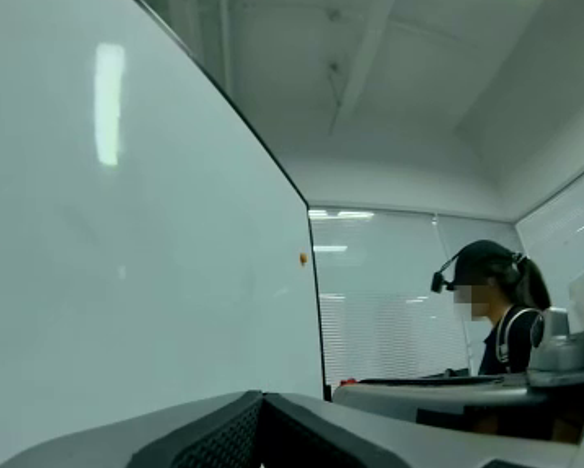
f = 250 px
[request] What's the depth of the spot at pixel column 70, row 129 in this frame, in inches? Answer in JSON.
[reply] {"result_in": 6.4}
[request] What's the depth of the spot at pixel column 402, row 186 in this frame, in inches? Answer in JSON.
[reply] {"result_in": 92.0}
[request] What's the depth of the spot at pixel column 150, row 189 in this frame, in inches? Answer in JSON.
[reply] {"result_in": 9.4}
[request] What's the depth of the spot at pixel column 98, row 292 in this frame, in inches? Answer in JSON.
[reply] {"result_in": 6.2}
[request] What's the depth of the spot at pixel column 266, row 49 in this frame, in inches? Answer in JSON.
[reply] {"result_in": 79.3}
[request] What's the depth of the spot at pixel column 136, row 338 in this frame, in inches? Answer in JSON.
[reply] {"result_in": 6.9}
